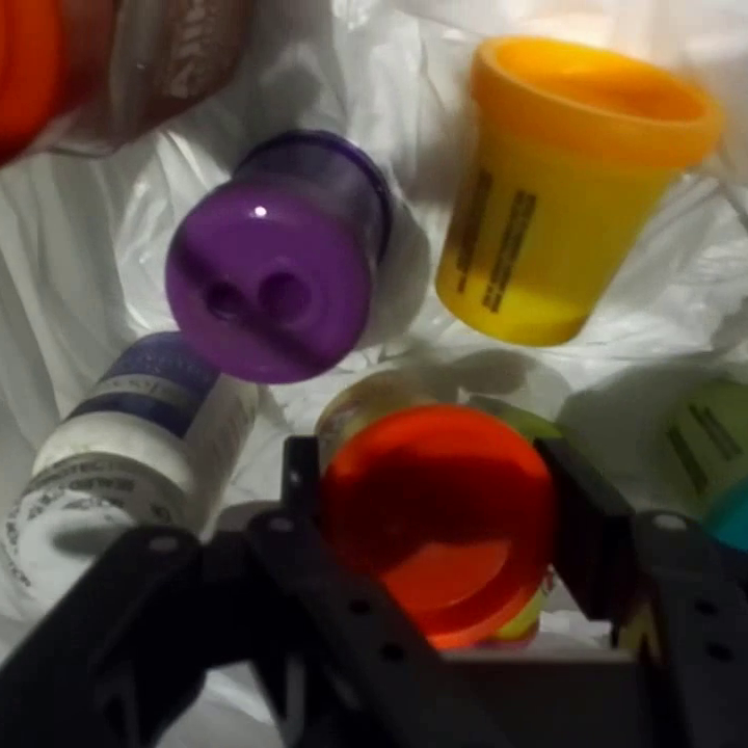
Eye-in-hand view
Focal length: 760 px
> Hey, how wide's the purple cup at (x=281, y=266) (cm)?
4.4cm.
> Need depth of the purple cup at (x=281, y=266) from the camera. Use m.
0.156m.
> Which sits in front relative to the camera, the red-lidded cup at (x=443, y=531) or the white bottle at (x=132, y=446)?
The red-lidded cup.
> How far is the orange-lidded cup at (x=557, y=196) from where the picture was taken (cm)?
14.8cm.
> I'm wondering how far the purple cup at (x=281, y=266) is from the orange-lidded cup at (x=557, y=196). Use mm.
56mm.
